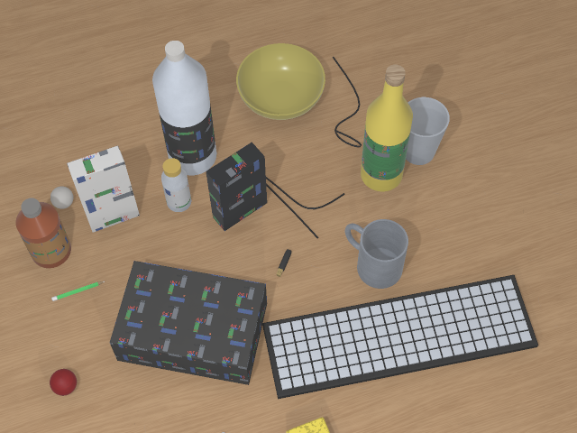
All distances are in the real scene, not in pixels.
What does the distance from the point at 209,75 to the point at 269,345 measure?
0.568m

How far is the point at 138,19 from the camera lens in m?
2.016

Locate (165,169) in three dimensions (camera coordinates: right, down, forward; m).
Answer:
(-0.206, -0.079, 1.708)

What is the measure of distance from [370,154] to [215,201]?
27.3 centimetres

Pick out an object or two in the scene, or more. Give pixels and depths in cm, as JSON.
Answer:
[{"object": "keyboard", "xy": [398, 336], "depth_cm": 167.2}]

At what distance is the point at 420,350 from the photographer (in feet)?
5.446

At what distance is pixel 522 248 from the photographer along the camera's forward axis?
176.6cm

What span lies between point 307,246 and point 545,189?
440mm

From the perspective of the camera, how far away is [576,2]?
2027 millimetres

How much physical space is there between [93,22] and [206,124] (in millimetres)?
435

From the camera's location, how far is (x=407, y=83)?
1.936 metres

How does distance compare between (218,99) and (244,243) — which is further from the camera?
(218,99)

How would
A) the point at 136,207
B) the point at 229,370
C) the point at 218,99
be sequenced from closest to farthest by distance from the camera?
the point at 229,370 < the point at 136,207 < the point at 218,99

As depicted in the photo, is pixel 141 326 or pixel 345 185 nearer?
pixel 141 326

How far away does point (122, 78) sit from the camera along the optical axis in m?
1.946

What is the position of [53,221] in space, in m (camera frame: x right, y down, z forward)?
(-0.383, 0.008, 1.668)

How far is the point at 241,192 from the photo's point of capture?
1.717 meters

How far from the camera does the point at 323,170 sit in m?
1.845
